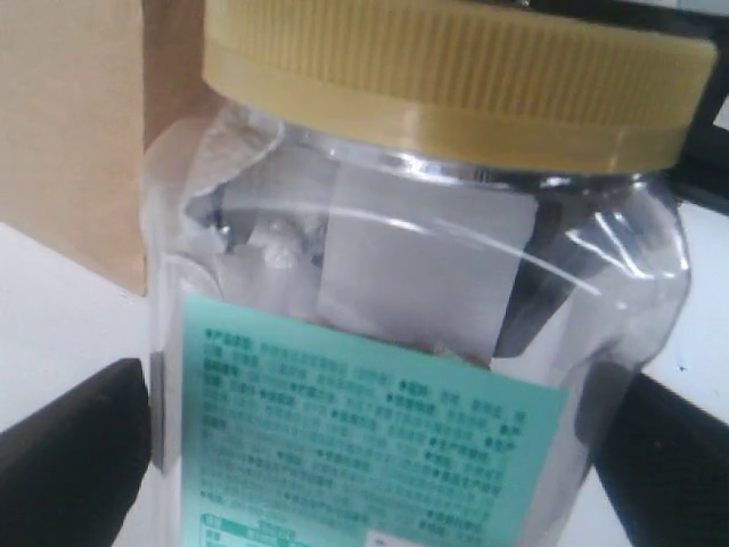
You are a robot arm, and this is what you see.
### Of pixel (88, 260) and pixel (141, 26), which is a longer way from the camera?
Pixel (88, 260), by depth.

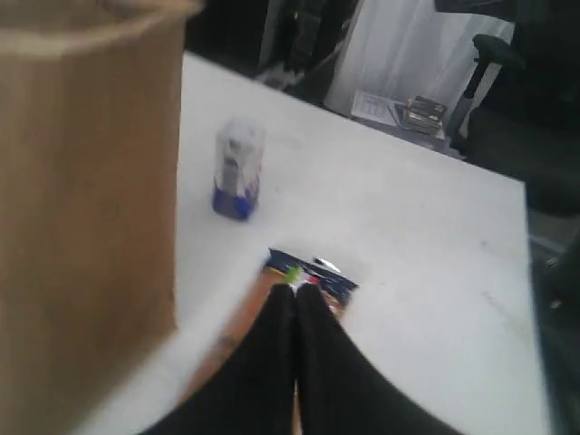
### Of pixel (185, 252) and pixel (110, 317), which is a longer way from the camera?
Pixel (185, 252), by depth.

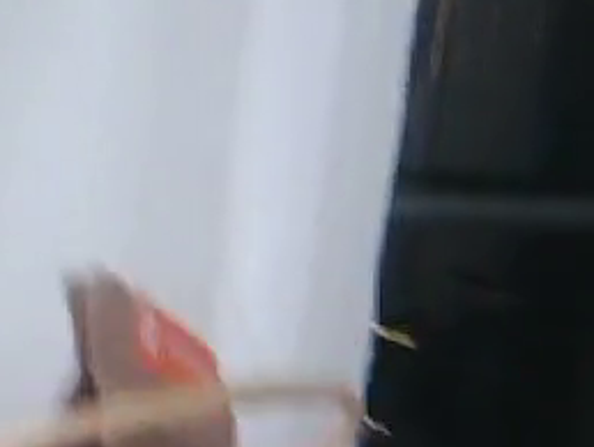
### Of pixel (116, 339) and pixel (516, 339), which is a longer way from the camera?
Pixel (516, 339), by depth.

